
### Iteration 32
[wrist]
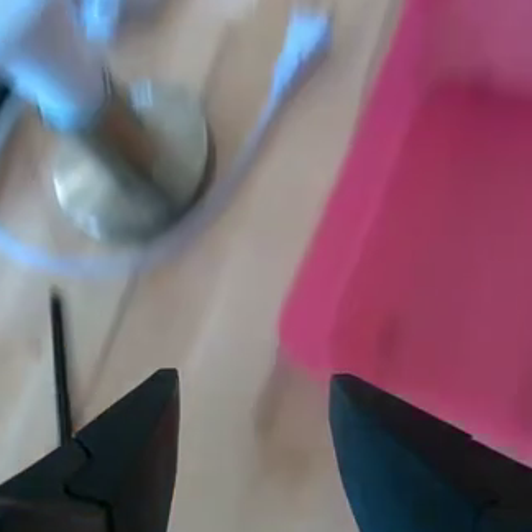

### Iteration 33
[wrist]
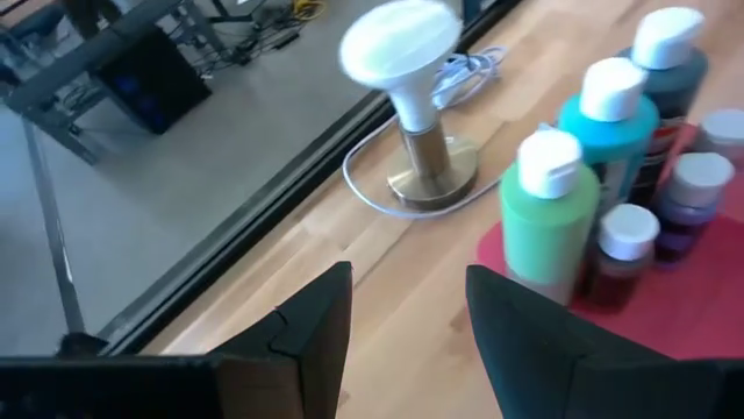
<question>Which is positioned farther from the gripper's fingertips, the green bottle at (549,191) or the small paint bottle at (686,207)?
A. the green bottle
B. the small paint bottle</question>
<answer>B</answer>
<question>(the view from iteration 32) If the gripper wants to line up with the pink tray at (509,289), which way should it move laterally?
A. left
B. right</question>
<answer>B</answer>
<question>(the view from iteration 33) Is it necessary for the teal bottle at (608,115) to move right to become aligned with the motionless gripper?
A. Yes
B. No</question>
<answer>B</answer>
